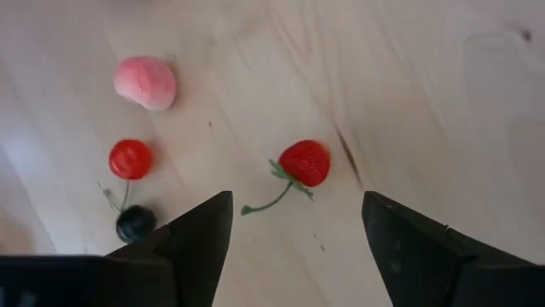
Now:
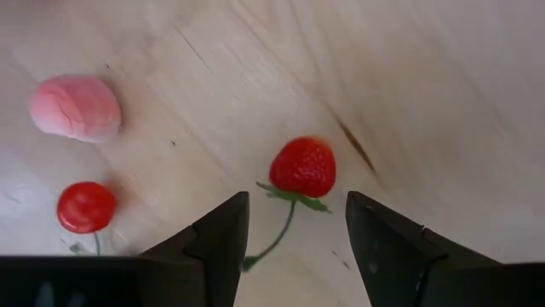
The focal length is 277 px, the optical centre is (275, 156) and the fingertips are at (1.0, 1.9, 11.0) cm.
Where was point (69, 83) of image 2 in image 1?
[147, 63]
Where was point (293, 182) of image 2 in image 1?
[295, 169]
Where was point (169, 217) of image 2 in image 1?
[190, 184]
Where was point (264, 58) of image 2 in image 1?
[294, 76]
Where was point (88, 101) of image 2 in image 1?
[157, 79]
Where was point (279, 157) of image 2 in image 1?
[289, 150]
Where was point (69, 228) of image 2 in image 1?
[115, 171]
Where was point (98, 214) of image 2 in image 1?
[137, 167]
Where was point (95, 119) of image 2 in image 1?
[158, 93]
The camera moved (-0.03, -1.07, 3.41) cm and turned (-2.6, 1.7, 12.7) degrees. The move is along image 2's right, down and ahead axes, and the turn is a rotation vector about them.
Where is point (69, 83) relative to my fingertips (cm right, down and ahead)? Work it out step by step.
In image 1: (147, 63)
Lens distortion: small
With the camera's turn undone = (147, 63) rotated by (2.6, -1.7, -12.7) degrees = (116, 80)
Parallax in x = 116 - 69 = 47 px
Pixels from centre = 116 - 275 = -159 px
Depth = (focal length * move right - pixels from centre * move ahead) / parallax = (277 * (-0.03) - (-159) * 3.41) / 47 = (-8.31 - (-542.19)) / 47 = 533.88 / 47 = 11.4 cm
Right of the camera = (x - centre x) * depth / focal length = (69 - 275) * 11.4 / 277 = -8.5 cm
Down from the camera = (y - centre y) * depth / focal length = (83 - 156) * 11.4 / 277 = -3.0 cm
From the fingertips = (right, down, depth) - fingertips = (-8.5, -3.0, 11.4) - (1.0, 1.9, 11.0) = (-9.5, -4.9, 0.4) cm
Between the fingers? no
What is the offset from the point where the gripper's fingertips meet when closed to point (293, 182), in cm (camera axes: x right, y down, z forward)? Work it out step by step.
In image 1: (295, 169)
Lens distortion: small
With the camera's turn undone = (295, 169) rotated by (2.6, -1.7, -12.7) degrees = (288, 153)
Parallax in y = 153 - 182 = -29 px
Pixels from centre = 153 - 156 = -3 px
Depth = (focal length * move down - pixels from centre * move ahead) / parallax = (277 * (-1.07) - (-3) * 3.41) / (-29) = (-296.39 - (-10.23)) / (-29) = -286.16 / (-29) = 9.9 cm
Right of the camera = (x - centre x) * depth / focal length = (293 - 275) * 9.9 / 277 = 0.6 cm
Down from the camera = (y - centre y) * depth / focal length = (182 - 156) * 9.9 / 277 = 0.9 cm
From the fingertips = (right, down, depth) - fingertips = (0.6, 0.9, 9.9) - (1.0, 1.9, 11.0) = (-0.4, -1.0, -1.1) cm
Between the fingers? maybe
